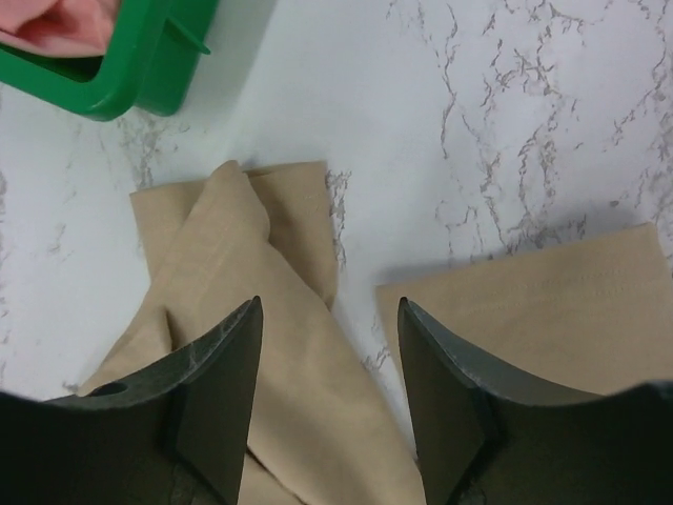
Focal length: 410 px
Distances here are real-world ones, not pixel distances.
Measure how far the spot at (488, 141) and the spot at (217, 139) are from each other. approximately 5.2 inches
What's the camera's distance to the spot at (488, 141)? approximately 7.4 inches
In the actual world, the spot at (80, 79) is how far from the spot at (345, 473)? approximately 8.0 inches
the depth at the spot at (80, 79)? approximately 6.5 inches
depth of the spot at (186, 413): approximately 2.8 inches
